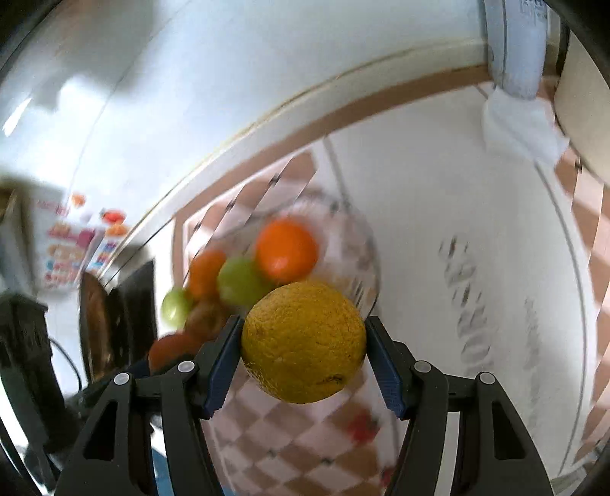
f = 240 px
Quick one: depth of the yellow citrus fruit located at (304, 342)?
In this image, the depth of the yellow citrus fruit located at (304, 342) is roughly 87 mm.

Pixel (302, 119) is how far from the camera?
The camera is separated from pixel (302, 119) by 264 mm.

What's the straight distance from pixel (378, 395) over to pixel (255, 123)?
Between pixel (378, 395) and pixel (255, 123), the distance is 348 mm.

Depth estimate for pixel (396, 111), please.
The estimated depth of pixel (396, 111) from the camera is 232 mm.

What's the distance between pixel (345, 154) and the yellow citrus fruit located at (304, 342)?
The distance of pixel (345, 154) from the yellow citrus fruit located at (304, 342) is about 236 mm.

